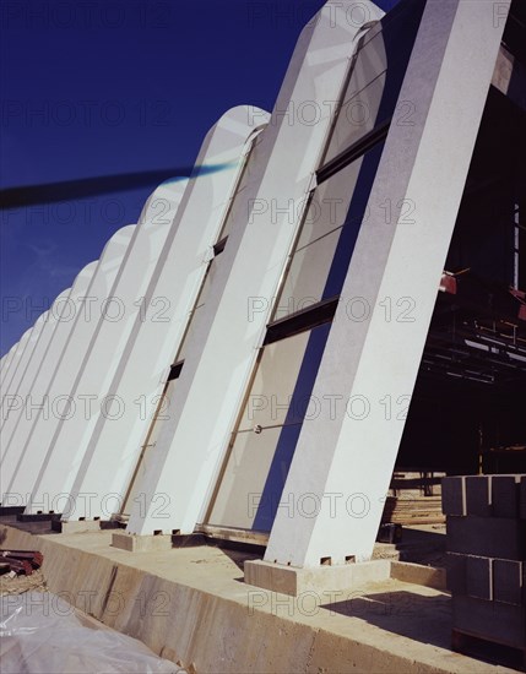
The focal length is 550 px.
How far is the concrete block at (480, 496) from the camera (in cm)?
370.3
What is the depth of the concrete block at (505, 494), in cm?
356.2
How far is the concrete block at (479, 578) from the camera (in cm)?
353.5
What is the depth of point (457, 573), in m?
3.686
